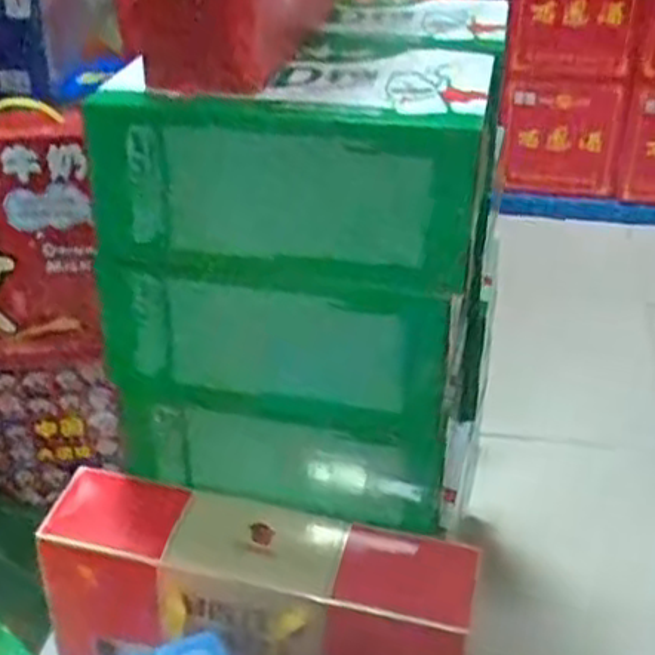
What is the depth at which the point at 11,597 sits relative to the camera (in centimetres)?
124.2

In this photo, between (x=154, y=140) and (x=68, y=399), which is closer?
(x=154, y=140)

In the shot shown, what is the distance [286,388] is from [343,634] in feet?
0.79

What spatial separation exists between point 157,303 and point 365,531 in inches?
13.25

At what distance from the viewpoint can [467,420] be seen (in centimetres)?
118.8

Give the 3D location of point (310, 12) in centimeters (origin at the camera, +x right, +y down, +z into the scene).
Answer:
(-1.6, -28.9, 87.5)

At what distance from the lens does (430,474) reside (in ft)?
3.28

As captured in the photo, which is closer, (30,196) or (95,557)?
(95,557)

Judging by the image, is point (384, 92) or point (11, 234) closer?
point (384, 92)

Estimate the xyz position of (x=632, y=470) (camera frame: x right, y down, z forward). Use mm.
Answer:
(581, 273, 1864)

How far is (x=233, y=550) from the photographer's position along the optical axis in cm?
93.4

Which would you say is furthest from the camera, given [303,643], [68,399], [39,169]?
[68,399]

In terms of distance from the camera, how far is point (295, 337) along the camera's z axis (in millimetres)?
899

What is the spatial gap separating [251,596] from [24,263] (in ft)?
1.61

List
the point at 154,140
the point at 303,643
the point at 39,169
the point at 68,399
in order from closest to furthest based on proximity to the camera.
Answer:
the point at 154,140
the point at 303,643
the point at 39,169
the point at 68,399

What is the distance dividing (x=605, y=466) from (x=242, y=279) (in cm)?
116.3

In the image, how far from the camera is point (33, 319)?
117.8 centimetres

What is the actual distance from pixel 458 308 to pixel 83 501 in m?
0.44

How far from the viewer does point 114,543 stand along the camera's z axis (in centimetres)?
97.7

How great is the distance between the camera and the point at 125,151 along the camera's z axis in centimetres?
80.3

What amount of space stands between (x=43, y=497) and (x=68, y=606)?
293 millimetres

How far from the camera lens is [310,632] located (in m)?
0.93

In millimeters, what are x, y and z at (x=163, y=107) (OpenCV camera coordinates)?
(-134, -180, 776)
